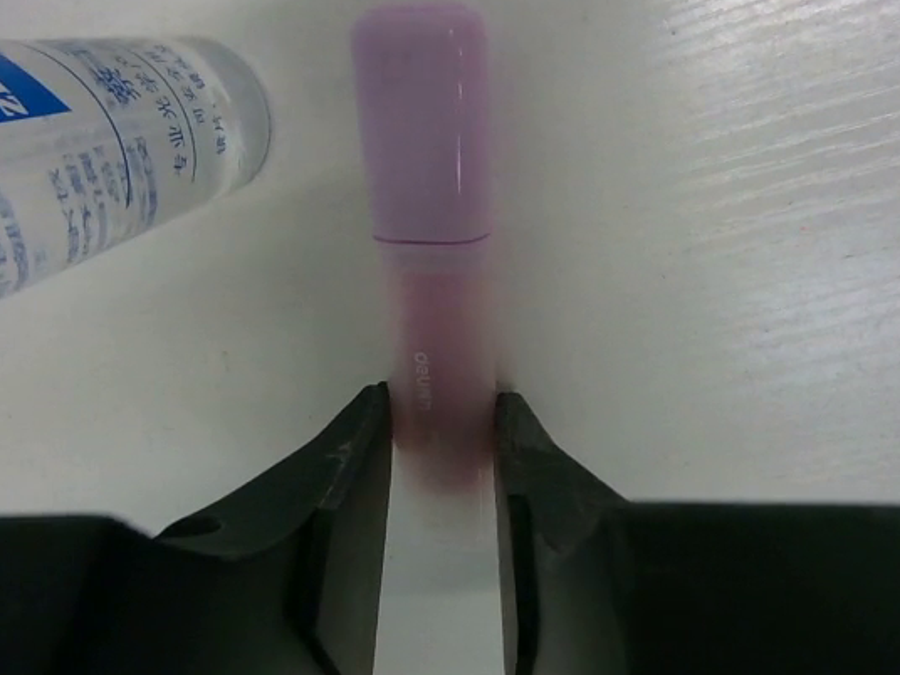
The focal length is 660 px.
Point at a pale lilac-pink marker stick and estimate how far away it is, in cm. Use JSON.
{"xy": [420, 52], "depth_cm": 11.5}
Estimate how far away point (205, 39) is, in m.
0.128
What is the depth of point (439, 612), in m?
0.182
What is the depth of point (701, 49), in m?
0.115
